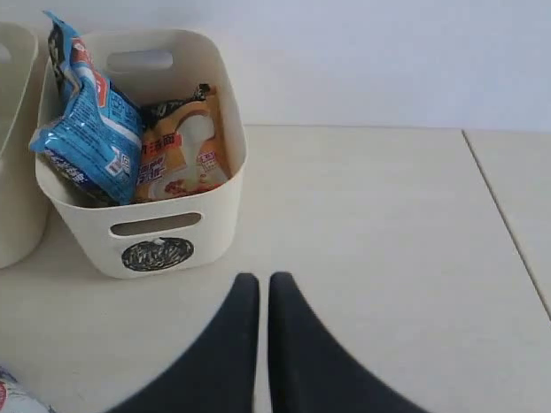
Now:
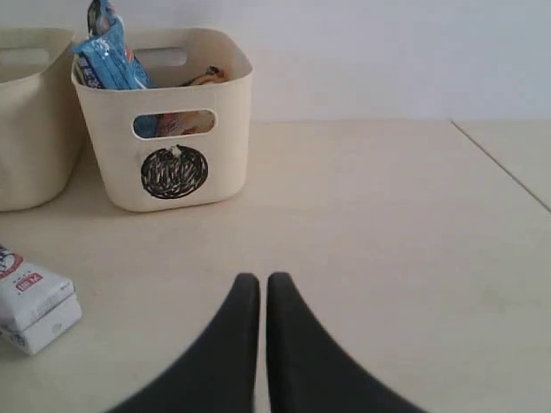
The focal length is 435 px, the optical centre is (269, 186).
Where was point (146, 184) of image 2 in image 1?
[128, 264]
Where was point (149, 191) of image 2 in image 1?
[131, 268]
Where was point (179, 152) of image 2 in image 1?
[162, 241]
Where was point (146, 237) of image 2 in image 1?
[130, 315]
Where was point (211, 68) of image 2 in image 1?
[201, 87]
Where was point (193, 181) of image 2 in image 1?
[178, 257]
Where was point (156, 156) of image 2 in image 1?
[137, 246]
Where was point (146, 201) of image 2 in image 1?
[129, 272]
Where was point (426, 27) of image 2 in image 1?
[455, 44]
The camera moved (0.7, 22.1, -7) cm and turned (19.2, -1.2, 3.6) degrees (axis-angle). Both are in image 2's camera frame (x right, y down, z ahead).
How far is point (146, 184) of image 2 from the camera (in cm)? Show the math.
In image 1: (128, 264)
Lens distortion: small
Without the rotation = (128, 264) rotated by (-19.2, 1.2, -3.6) degrees = (131, 440)
Disparity in y = 440 - 184 = 256 px
Pixels from centre = 440 - 186 = 254 px
Depth = (focal length · move down - pixels from centre · move ahead) / disparity = (435 · 22.1 - 254 · (-7)) / 256 = (9613.5 - (-1778)) / 256 = 11391.5 / 256 = 44.5 cm
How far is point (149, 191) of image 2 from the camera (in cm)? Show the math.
In image 1: (131, 268)
Lens distortion: small
Without the rotation = (131, 268) rotated by (-19.2, 1.2, -3.6) degrees = (134, 445)
Disparity in y = 445 - 191 = 254 px
Pixels from centre = 445 - 186 = 259 px
Depth = (focal length · move down - pixels from centre · move ahead) / disparity = (435 · 22.1 - 259 · (-7)) / 254 = (9613.5 - (-1813)) / 254 = 11426.5 / 254 = 45.0 cm
